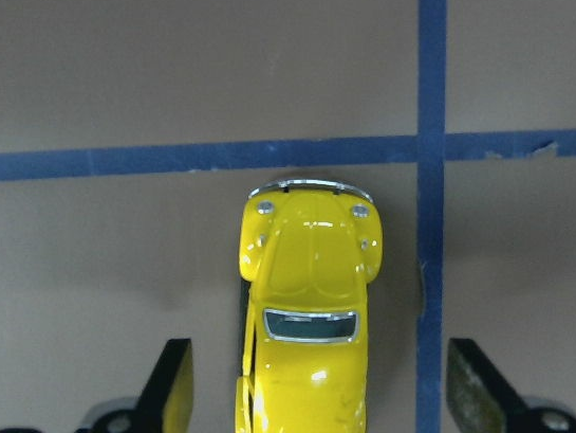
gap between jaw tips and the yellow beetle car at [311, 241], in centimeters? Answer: 3.9
